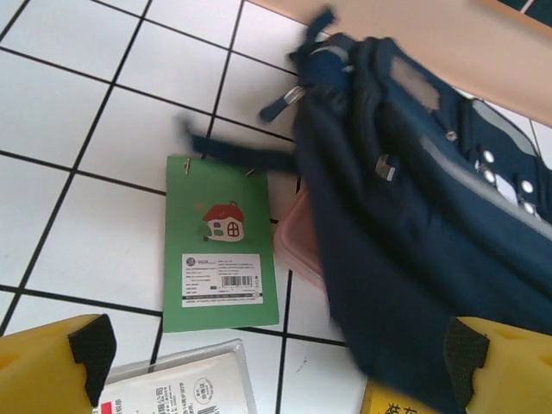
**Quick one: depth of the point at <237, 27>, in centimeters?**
42 centimeters

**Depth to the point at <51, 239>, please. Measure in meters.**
0.26 meters

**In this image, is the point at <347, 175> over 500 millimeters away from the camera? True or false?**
false

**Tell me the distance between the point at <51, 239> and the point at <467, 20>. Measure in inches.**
22 inches

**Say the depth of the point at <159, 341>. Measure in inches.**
10 inches

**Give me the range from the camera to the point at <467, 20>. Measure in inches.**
18 inches

